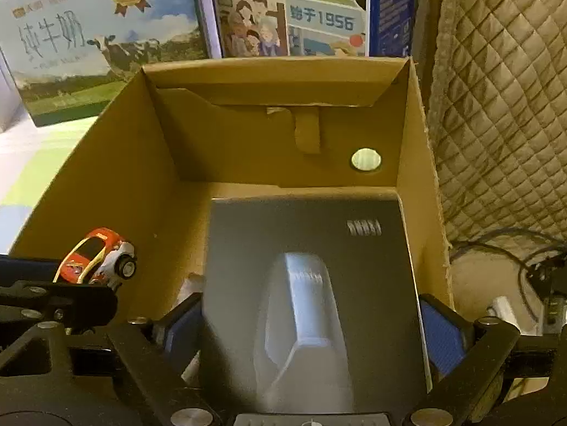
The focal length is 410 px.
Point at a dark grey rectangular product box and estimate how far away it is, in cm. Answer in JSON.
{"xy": [310, 301], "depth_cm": 12.4}
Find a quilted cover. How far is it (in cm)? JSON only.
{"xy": [547, 55], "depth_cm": 43.9}
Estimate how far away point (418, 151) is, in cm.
23.7
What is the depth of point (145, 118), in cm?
31.1
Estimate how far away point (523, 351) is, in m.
0.079
